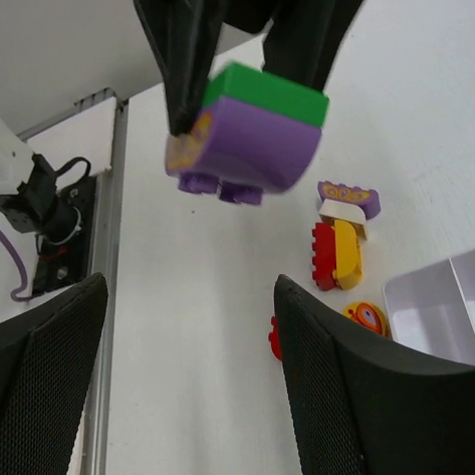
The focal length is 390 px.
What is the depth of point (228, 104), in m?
0.10
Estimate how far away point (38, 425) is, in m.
0.09
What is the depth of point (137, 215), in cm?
57.5
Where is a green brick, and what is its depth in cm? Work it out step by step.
Pixel: (264, 90)
Endpoints: (209, 82), (327, 103)
Apparent size = sqrt((327 - 209)^2 + (103 - 82)^2) = 120 px
Physical size: about 3.4 cm
Distance = focal length * physical size / apparent size = 390 * 3.4 / 120 = 11.1 cm
